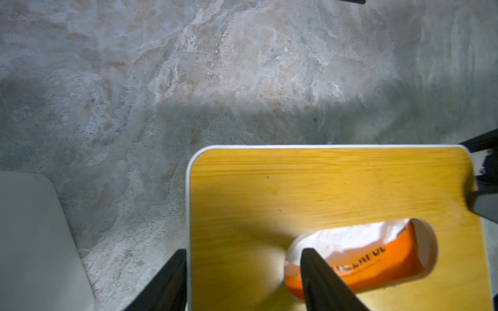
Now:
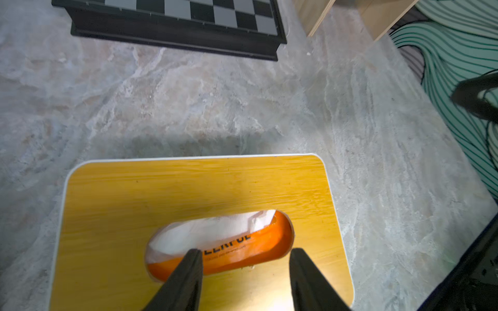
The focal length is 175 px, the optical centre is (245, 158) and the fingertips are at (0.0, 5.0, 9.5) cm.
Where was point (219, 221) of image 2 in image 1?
[352, 229]
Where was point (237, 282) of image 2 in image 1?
[379, 305]
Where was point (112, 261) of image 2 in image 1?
[248, 277]
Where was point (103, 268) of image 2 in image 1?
[239, 285]
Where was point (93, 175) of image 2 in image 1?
[217, 165]
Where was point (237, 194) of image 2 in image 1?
[378, 197]
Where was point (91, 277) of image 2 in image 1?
[227, 296]
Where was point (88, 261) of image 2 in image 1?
[222, 278]
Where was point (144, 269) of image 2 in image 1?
[283, 287]
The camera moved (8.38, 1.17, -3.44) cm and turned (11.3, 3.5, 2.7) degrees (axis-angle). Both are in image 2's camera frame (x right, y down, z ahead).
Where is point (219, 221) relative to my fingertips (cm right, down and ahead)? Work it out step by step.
Match in image 1: (352, 229)
Lens distortion: small
Without the rotation = (352, 229) rotated by (-11.3, -3.5, -2.7) degrees = (352, 264)
Disparity in x = 352 - 219 = 133 px
Pixels from centre = 352 - 245 = 107 px
Depth = (focal length × move right - pixels from centre × move ahead) / disparity = (175 × 8.38 - 107 × (-3.44)) / 133 = (1466.5 - (-368.08)) / 133 = 1834.58 / 133 = 13.8 cm
Right of the camera ≈ -2.1 cm
Down from the camera ≈ 4.7 cm
From the fingertips = (right, down, depth) - fingertips = (-2.1, 4.7, 13.8) - (0.0, 5.0, 9.5) = (-2.1, -0.3, 4.3) cm
Would closing now pinch that exact spot? no
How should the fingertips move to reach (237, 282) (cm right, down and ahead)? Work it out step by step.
Match in image 1: (379, 305)
Lens distortion: small
Without the rotation = (379, 305) rotated by (-11.3, -3.5, -2.7) degrees = (397, 358)
Disparity in x = 397 - 237 = 160 px
Pixels from centre = 397 - 245 = 152 px
Depth = (focal length × move right - pixels from centre × move ahead) / disparity = (175 × 8.38 - 152 × (-3.44)) / 160 = (1466.5 - (-522.88)) / 160 = 1989.38 / 160 = 12.4 cm
Right of the camera ≈ -0.6 cm
Down from the camera ≈ 8.3 cm
From the fingertips = (right, down, depth) - fingertips = (-0.6, 8.3, 12.4) - (0.0, 5.0, 9.5) = (-0.6, 3.3, 2.9) cm
Would closing now pinch that exact spot? no
